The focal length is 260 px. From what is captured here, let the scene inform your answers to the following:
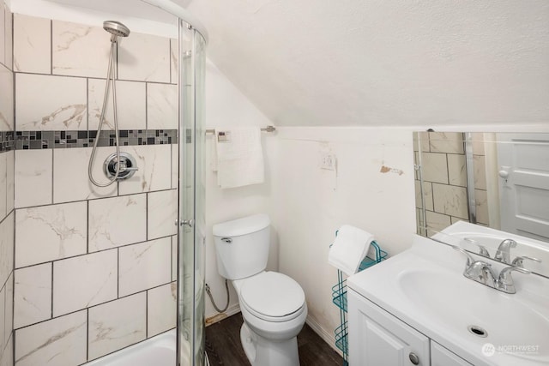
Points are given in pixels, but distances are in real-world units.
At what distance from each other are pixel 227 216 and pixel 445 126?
1.46m

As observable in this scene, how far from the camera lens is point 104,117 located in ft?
4.55

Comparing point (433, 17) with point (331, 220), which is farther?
point (331, 220)

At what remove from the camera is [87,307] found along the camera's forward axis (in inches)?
56.2

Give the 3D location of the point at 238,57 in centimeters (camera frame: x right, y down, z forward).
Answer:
(-22, -77, 161)

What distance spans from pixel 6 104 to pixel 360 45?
1.51 m

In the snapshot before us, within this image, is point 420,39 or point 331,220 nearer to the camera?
point 420,39

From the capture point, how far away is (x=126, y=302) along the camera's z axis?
153 cm

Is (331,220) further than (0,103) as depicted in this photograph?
Yes

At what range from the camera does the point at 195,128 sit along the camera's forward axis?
3.92ft

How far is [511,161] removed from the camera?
39.5 inches

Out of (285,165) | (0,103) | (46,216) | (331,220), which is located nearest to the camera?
(0,103)

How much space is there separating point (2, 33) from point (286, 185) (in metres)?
1.72

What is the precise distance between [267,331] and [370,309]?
2.05 ft

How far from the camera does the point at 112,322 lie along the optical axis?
1495 millimetres

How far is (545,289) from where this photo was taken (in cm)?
92

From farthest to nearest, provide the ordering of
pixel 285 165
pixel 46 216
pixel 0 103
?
pixel 285 165 > pixel 46 216 > pixel 0 103

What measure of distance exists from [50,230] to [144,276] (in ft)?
1.77

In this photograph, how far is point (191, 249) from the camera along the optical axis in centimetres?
121

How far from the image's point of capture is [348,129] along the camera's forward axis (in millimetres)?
1573

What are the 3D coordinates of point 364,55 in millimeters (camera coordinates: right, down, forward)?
(368, -525, 1081)

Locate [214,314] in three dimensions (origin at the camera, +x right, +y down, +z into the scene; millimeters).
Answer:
(-458, 994, 1994)

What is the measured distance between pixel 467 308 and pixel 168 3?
66.7 inches
